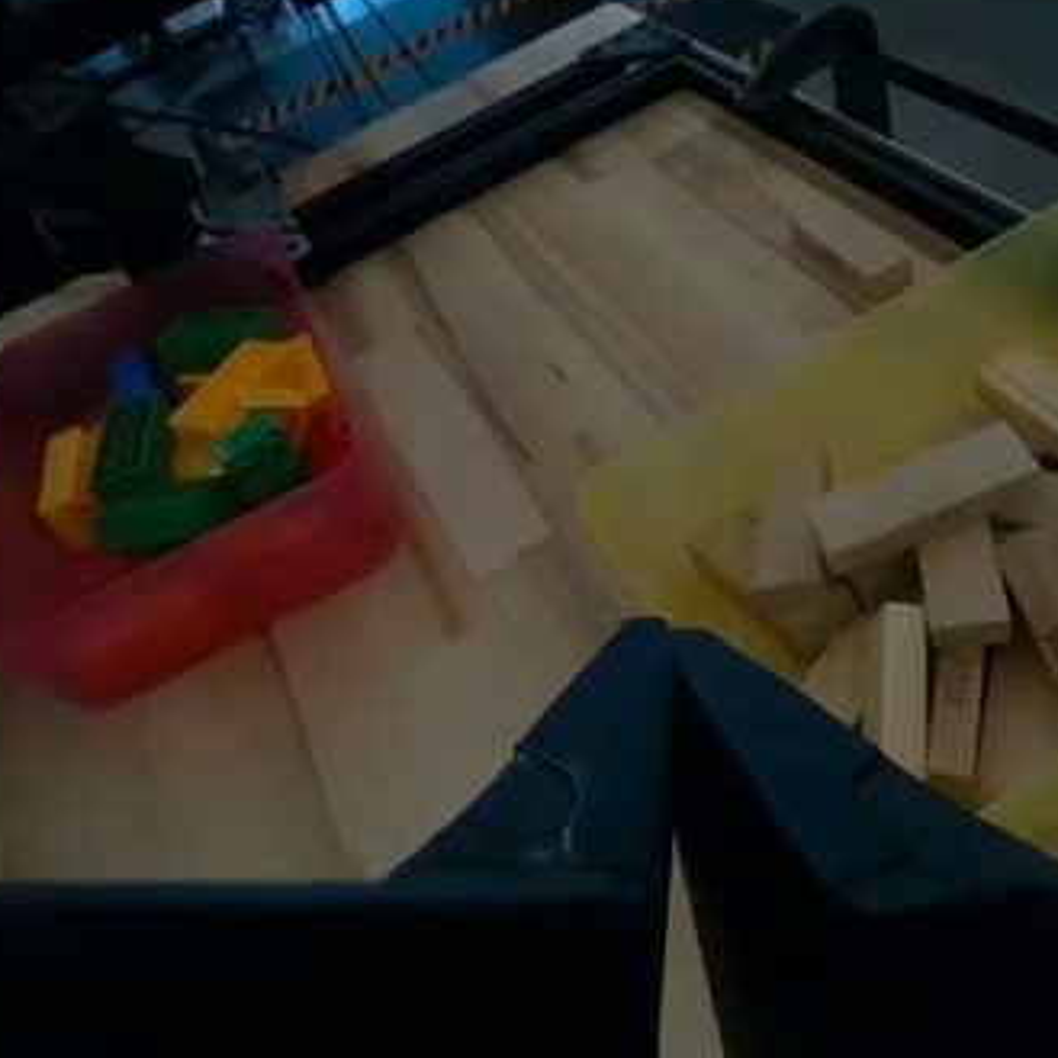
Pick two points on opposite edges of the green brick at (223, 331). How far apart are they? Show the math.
True size ≈ 6.8 cm
Edge pixels: (157, 358), (274, 312)
Apparent size = √((274 − 157)² + (358 − 312)²) = 126 px
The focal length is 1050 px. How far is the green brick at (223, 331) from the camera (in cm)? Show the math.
Depth = focal length × true size ÷ apparent size = 1050 × 6.8 ÷ 126 = 56.7 cm
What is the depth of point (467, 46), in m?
3.181
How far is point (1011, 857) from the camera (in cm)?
6.1
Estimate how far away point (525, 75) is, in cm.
78.6
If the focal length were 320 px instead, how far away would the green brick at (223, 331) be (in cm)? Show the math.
Depth = focal length × true size ÷ apparent size = 320 × 6.8 ÷ 126 = 17.3 cm
